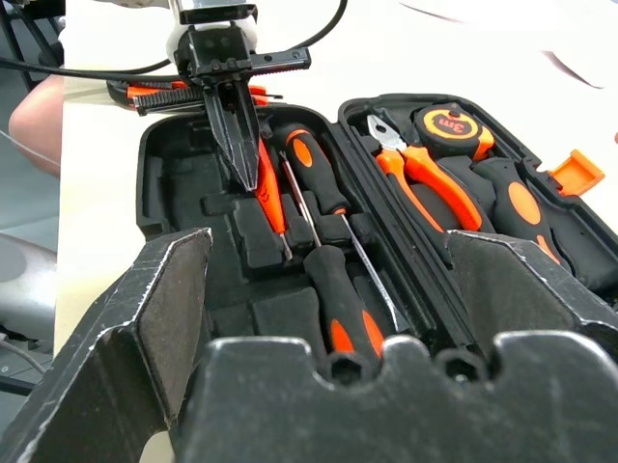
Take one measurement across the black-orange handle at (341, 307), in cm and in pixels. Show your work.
Physical size ~ 2.3 cm
Endpoints: (321, 317), (361, 298)
Size in the image = sqrt((361 - 321)**2 + (317 - 298)**2) = 44 px
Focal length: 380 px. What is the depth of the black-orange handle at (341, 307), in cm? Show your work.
Distance = focal length * physical size / size in the image = 380 * 2.3 / 44 = 19.9 cm
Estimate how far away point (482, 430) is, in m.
0.039
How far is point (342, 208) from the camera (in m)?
0.246
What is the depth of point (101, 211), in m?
0.249
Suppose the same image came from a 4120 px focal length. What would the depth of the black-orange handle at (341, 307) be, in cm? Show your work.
Distance = focal length * physical size / size in the image = 4120 * 2.3 / 44 = 215.4 cm
